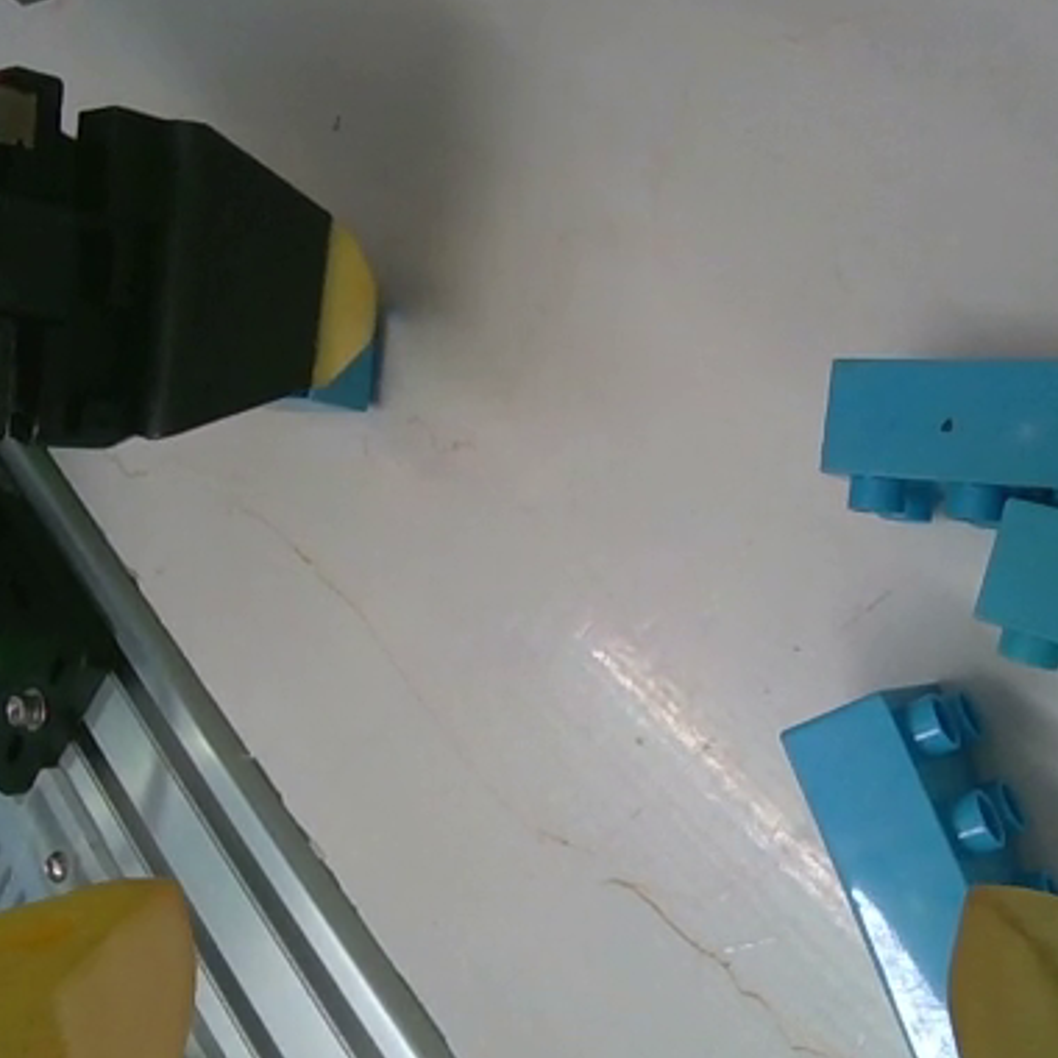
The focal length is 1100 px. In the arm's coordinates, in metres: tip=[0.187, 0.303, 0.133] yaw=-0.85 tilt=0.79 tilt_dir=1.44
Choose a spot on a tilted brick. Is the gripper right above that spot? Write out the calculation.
Tilted brick: at (925, 853)
Where the gripper would land: (895, 814)
Error right in the picture: about 0.005 m
Error up in the picture: about -0.005 m
Picture right, in the arm's axes = (cos(yaw), sin(yaw)) = (cos(-0.85), sin(-0.85)) = (0.660, -0.751)
Picture up, in the arm's axes = (-sin(yaw), cos(yaw)) = (0.751, 0.660)
Move = error right * picture right + error up * picture up = 0.005 * (0.660, -0.751) + (-0.005) * (0.751, 0.660) = (0.000, -0.007) m
Goal = tip + move = (0.187, 0.303) + (0.000, -0.007) = (0.187, 0.296) m
Distance to move = sqrt(0.000^2 + (-0.007)^2) = 0.007 m
Lined up (within 0.02 m)? 0.007 < 0.02, so yes
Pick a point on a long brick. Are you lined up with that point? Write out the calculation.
Long brick: at (1056, 421)
Where the gripper would land: (895, 814)
Error right in the picture: about 0.025 m
Error up in the picture: about 0.058 m
Picture right, in the arm's axes = (cos(yaw), sin(yaw)) = (cos(-0.85), sin(-0.85)) = (0.660, -0.751)
Picture up, in the arm's axes = (-sin(yaw), cos(yaw)) = (0.751, 0.660)
Move = error right * picture right + error up * picture up = 0.025 * (0.660, -0.751) + 0.058 * (0.751, 0.660) = (0.060, 0.020) m
Goal = tip + move = (0.187, 0.303) + (0.060, 0.020) = (0.247, 0.323) m
Distance to move = sqrt(0.060^2 + 0.020^2) = 0.063 m
Lined up (within 0.02 m)? 0.063 >= 0.02, so no
